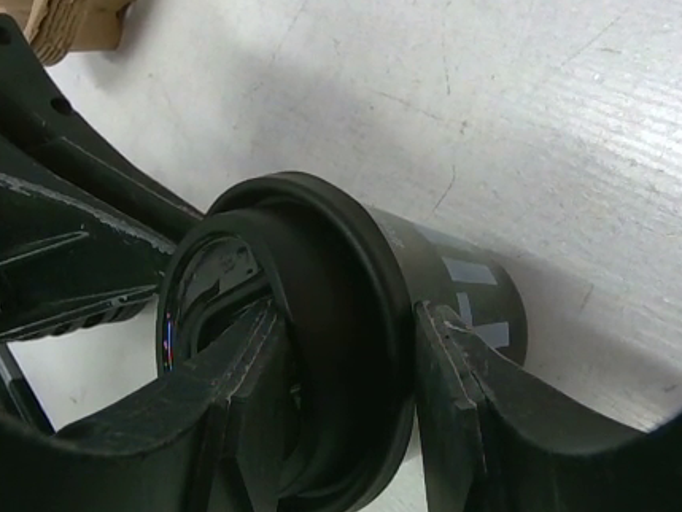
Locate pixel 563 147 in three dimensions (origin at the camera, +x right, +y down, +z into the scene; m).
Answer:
(0.076, -0.037, 0.211)

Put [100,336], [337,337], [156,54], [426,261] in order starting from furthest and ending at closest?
[100,336] → [156,54] → [426,261] → [337,337]

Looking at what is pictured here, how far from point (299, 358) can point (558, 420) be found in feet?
0.212

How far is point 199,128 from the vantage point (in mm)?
360

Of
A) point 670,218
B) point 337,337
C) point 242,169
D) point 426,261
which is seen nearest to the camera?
point 337,337

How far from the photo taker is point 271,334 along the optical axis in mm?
122

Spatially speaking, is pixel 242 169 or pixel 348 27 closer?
pixel 348 27

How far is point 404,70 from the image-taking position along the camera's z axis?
25.9 cm

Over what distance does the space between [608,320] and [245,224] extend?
12.3cm

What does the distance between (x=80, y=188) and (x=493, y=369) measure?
6.12 inches

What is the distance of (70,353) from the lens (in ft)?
1.507

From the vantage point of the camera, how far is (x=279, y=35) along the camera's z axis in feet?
1.037

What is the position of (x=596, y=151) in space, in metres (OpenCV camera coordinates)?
(0.085, -0.034, 0.203)

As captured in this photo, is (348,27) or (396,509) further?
(348,27)

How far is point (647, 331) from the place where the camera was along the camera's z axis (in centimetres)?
19.1

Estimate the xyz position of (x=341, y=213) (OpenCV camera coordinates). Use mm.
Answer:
(0, -10, 146)

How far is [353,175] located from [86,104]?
280 mm

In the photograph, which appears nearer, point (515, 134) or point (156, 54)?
point (515, 134)

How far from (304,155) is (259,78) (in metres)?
0.057

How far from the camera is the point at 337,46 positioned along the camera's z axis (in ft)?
0.941

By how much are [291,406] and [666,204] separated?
0.131 metres

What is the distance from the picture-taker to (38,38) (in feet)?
1.245

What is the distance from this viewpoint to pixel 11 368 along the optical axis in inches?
20.99
